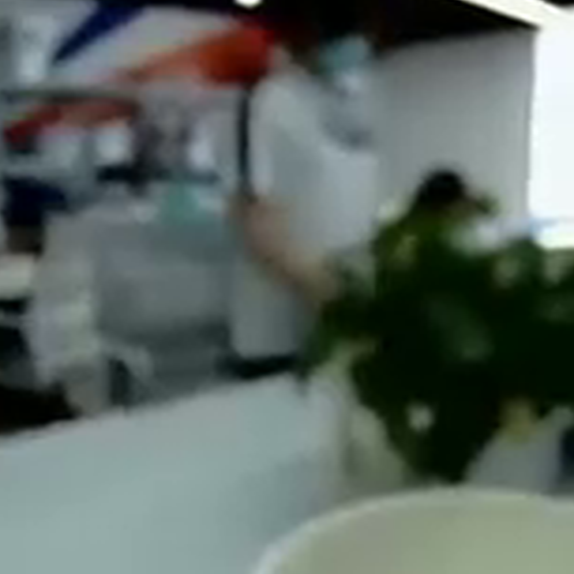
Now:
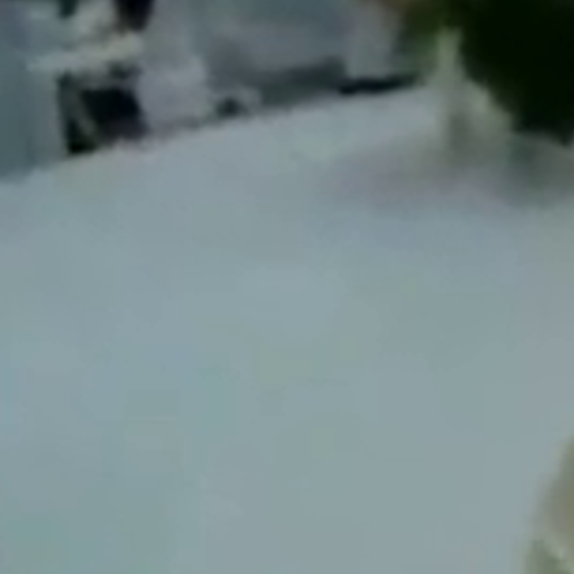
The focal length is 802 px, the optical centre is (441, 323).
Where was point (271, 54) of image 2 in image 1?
[162, 300]
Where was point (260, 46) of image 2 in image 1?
[151, 291]
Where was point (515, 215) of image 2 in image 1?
hidden
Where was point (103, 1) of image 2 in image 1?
out of view
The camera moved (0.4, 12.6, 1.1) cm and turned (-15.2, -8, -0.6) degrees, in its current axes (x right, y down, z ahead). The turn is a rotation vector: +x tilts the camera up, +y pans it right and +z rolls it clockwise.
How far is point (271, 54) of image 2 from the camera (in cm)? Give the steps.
Match in image 1: (162, 300)
Lens distortion: too large to triangulate
Depth by eye ≈ 261.2 cm
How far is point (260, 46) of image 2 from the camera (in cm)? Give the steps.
Match in image 1: (151, 291)
Lens distortion: too large to triangulate
Depth by eye ≈ 258.4 cm
